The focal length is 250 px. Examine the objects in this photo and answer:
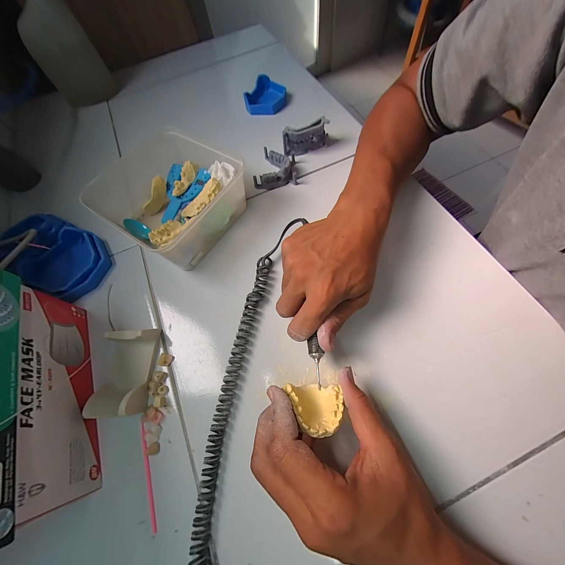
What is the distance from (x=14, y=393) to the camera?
0.198 m

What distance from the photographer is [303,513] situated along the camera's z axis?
0.163 meters

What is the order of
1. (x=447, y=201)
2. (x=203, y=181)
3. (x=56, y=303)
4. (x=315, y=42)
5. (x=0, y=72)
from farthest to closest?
1. (x=315, y=42)
2. (x=447, y=201)
3. (x=0, y=72)
4. (x=203, y=181)
5. (x=56, y=303)

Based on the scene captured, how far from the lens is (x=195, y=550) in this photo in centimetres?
20.7

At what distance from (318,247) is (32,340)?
28.3cm

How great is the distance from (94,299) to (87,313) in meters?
0.019

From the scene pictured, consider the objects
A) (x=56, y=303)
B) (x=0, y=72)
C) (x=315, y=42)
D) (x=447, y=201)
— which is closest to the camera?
(x=56, y=303)

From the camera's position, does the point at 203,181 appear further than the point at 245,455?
Yes

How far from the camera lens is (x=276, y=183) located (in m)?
0.373

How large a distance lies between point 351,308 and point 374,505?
0.145 m

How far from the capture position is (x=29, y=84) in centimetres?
48.7

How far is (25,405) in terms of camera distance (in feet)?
0.665

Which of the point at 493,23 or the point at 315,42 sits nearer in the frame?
the point at 493,23

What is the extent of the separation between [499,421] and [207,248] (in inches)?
14.40

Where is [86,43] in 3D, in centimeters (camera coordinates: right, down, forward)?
(-34.4, -41.9, 43.4)

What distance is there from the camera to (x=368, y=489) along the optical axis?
16.6cm

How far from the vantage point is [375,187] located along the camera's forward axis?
26.2cm

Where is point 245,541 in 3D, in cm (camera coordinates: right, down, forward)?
(-3.2, 22.5, 21.5)

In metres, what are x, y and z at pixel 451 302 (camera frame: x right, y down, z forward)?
(0.198, 0.023, 0.289)

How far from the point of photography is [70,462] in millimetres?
220

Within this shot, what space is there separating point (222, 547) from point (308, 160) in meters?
0.472

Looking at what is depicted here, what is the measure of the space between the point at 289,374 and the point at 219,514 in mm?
135

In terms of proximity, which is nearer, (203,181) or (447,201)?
(203,181)
